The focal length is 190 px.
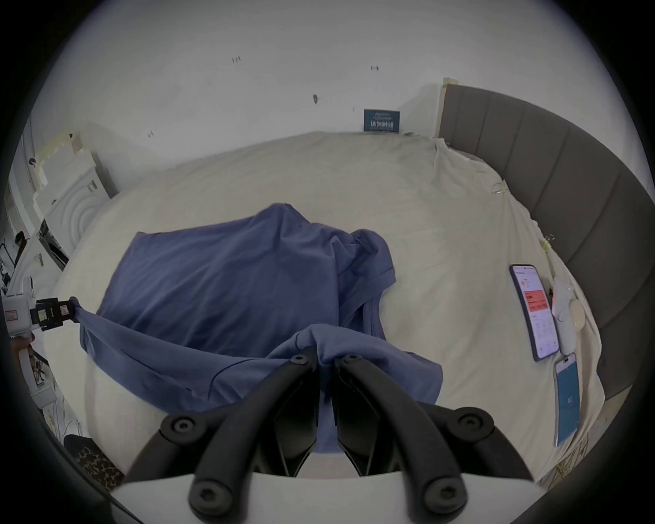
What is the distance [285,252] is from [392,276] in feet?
0.468

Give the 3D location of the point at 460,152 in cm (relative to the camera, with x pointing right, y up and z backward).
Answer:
(47.7, 39.6, -51.7)

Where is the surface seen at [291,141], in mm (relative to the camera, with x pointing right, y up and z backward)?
(-155, 516, -711)

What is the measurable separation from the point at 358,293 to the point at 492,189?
48.3 centimetres

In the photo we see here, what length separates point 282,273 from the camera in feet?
0.824

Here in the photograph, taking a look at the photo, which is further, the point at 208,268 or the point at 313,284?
the point at 208,268

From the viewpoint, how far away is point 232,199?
0.401m

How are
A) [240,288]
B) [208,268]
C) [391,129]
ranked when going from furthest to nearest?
[391,129], [208,268], [240,288]

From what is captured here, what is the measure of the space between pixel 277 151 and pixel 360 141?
1.007 ft

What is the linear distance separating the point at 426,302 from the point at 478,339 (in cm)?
8.6

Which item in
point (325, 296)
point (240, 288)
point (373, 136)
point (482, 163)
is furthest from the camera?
point (373, 136)

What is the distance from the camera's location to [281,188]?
0.410 m

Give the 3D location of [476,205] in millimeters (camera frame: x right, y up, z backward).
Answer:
(321, 123, -328)

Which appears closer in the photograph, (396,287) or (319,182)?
(396,287)

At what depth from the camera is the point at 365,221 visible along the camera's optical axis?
0.318 meters

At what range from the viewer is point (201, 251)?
0.292m

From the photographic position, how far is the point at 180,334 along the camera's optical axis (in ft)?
0.666

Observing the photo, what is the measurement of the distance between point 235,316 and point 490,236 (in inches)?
16.99

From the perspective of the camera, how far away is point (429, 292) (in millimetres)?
229

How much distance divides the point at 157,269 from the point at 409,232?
0.463 m

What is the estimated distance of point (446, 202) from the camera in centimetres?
34.0

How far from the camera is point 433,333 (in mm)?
197

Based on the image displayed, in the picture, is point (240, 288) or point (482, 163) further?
point (482, 163)
